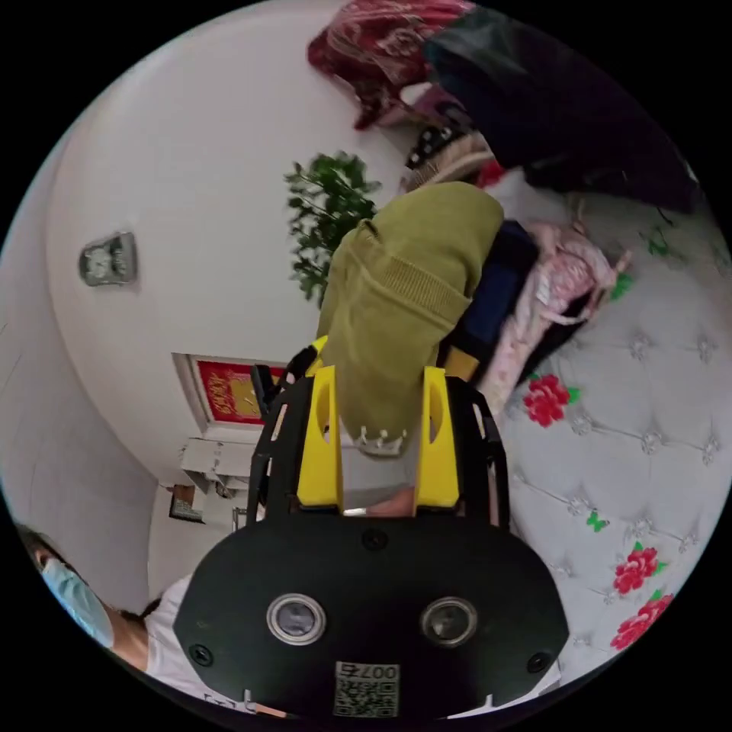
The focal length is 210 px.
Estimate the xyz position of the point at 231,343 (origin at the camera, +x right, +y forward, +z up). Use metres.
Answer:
(-0.788, 1.079, 0.174)

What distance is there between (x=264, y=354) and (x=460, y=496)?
51.10 inches

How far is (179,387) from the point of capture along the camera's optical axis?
118.4cm

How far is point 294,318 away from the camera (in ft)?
3.467

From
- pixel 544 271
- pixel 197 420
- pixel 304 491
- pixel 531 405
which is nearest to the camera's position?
pixel 304 491

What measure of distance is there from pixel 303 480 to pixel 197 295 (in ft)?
4.034

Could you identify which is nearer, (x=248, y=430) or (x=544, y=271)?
(x=544, y=271)

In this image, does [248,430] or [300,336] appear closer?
[300,336]

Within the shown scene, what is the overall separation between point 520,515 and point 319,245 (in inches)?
30.74

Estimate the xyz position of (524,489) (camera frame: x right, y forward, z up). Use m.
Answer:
(0.252, 0.260, -0.186)

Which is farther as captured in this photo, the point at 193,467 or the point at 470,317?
the point at 193,467

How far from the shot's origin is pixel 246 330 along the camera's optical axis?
3.430 ft

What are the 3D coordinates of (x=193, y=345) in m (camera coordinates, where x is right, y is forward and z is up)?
(-1.040, 1.015, 0.171)

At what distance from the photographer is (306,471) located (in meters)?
0.067

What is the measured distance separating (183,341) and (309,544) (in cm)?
144.8

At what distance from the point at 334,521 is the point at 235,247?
110.5 cm

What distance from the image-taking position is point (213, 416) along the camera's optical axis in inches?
64.32

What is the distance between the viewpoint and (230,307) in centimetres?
93.7

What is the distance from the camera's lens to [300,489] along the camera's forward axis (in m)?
0.062

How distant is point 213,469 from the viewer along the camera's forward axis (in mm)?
1486

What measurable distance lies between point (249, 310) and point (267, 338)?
192 mm

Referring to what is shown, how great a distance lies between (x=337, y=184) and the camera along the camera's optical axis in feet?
1.252

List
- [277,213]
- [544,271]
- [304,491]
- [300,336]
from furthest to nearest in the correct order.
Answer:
1. [300,336]
2. [277,213]
3. [544,271]
4. [304,491]
